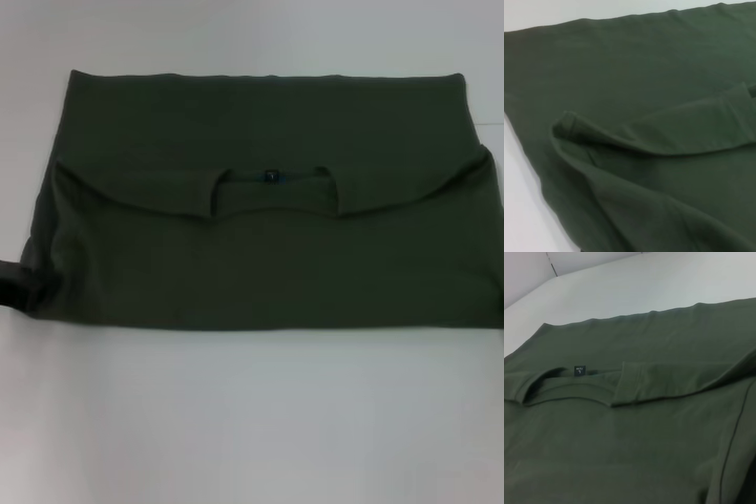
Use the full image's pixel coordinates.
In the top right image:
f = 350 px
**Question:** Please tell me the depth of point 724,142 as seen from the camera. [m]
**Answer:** 0.314

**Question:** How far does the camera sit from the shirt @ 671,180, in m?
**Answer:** 0.276

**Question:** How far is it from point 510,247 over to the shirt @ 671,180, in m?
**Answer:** 0.122

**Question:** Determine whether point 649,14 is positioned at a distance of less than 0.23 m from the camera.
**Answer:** No

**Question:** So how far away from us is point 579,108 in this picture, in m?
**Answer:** 0.329

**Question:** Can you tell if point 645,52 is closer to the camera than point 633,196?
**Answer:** No

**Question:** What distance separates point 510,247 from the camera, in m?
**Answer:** 0.227

